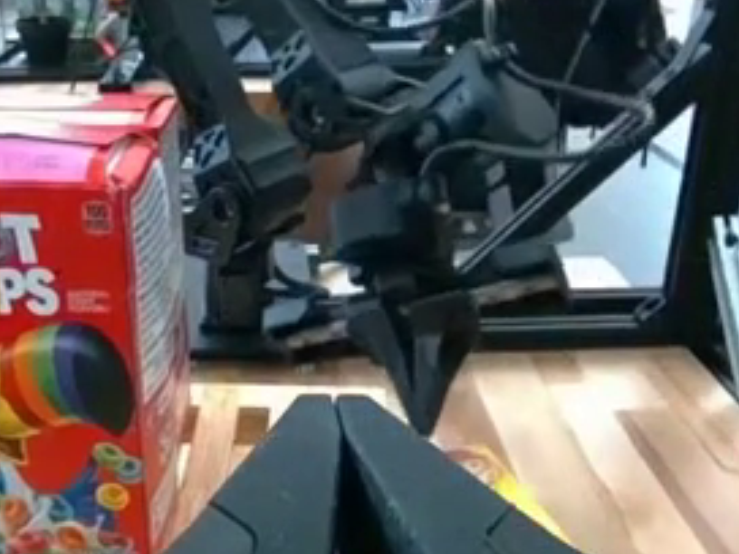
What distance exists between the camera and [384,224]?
51.2 centimetres

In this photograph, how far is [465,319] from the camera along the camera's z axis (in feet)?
1.759

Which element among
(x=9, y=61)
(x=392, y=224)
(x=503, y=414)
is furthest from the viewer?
(x=9, y=61)

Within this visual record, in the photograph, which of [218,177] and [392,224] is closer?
[392,224]

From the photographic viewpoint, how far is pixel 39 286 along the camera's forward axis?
0.657 feet

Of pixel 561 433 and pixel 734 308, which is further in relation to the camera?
pixel 734 308

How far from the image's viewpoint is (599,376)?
27.81 inches

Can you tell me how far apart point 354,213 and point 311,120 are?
0.369 ft

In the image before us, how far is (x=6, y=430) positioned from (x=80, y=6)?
1.939m

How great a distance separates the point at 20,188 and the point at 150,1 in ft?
1.584

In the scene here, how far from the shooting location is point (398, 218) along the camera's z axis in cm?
51.1

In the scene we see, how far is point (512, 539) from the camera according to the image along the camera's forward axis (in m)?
0.070

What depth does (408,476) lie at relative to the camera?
8.2cm

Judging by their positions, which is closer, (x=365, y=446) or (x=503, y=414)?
(x=365, y=446)

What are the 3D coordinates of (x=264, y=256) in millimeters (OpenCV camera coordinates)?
(-84, -16, 692)

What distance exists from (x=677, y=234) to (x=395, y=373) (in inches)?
12.48

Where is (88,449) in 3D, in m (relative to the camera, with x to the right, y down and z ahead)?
(-0.072, 0.044, 0.218)

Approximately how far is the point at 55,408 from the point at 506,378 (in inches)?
20.58

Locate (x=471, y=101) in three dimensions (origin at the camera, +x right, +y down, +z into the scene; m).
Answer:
(0.059, -0.105, 0.542)

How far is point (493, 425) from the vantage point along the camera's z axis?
63.9 cm

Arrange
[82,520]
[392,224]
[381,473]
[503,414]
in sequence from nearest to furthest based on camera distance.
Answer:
[381,473] → [82,520] → [392,224] → [503,414]

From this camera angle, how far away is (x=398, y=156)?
0.578 metres

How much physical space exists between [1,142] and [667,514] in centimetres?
47.6
